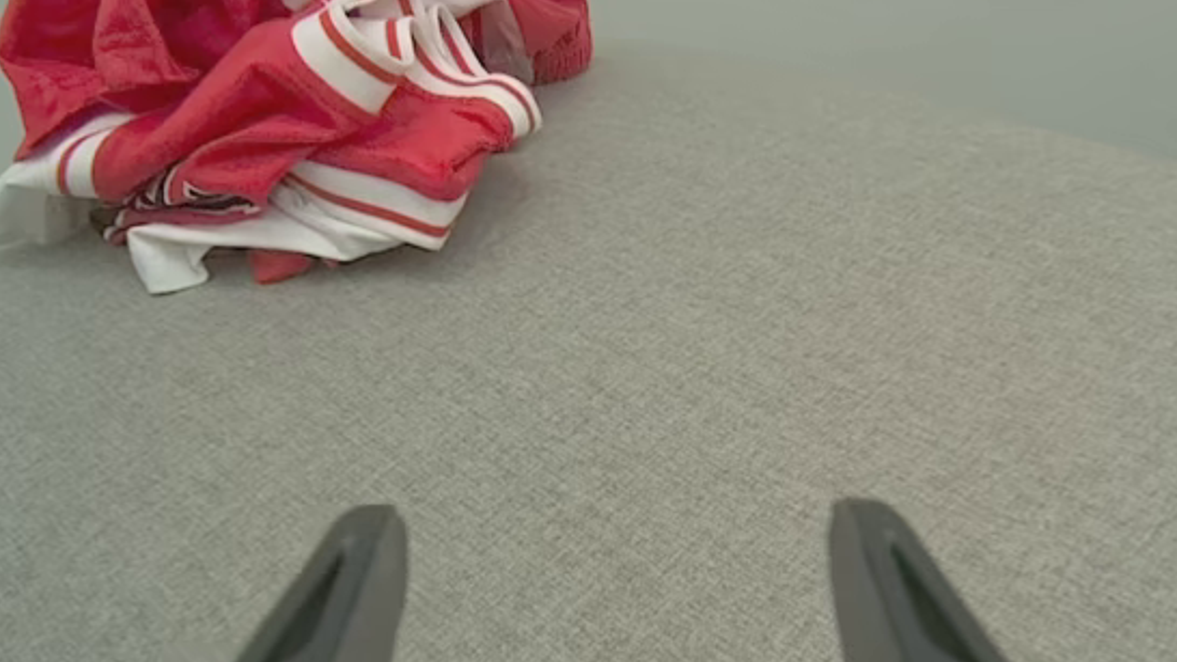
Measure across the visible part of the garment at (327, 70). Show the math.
Physical size ~ 19.3 cm
Edges: (2, 25), (534, 99)
Apparent size = sqrt((534 - 2)**2 + (99 - 25)**2) = 537 px
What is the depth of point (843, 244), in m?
0.34
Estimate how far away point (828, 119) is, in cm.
43.8
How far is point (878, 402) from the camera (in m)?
0.28
